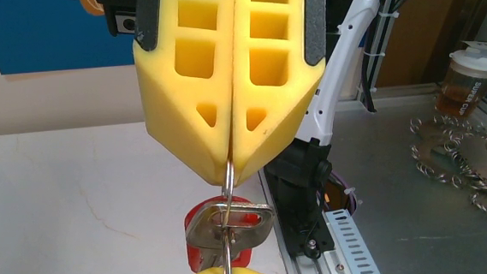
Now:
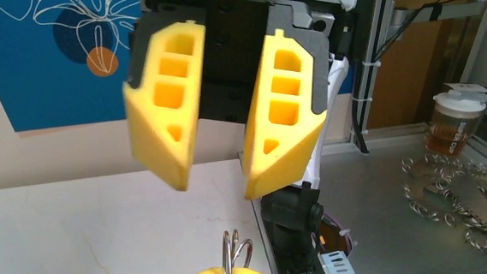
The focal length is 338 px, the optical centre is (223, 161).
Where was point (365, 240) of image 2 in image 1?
[370, 199]
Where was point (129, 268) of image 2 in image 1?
[127, 220]
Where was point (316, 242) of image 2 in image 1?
[320, 200]
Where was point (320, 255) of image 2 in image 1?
[324, 213]
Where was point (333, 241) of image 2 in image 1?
[337, 200]
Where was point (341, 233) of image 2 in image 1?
[345, 191]
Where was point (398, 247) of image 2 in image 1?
[403, 207]
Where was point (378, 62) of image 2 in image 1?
[396, 13]
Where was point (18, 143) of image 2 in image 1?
[6, 87]
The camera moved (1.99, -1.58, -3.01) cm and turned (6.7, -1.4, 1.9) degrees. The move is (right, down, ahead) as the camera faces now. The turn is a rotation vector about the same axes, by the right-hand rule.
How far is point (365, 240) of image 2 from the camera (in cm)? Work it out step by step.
Same point in image 1: (370, 199)
Lens distortion: small
With the camera's turn undone = (370, 199) rotated by (-6.7, 1.4, -1.9) degrees = (385, 235)
Shift in x = 385 − 365 = 20 px
Pixels from centre = 385 − 223 = 162 px
Depth = (focal length × move right − pixels from centre × move ahead) ÷ shift = (338 × 1.99 − 162 × (-3.01)) ÷ 20 = (672.62 − (-487.62)) ÷ 20 = 1160.24 ÷ 20 = 58.0 cm
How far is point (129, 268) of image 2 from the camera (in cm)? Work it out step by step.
Same point in image 1: (127, 220)
Lens distortion: small
With the camera's turn undone = (127, 220) rotated by (-6.7, 1.4, -1.9) degrees = (136, 264)
Shift in x = 136 − 129 = 7 px, too small to triangulate
Depth ≈ 57.3 cm
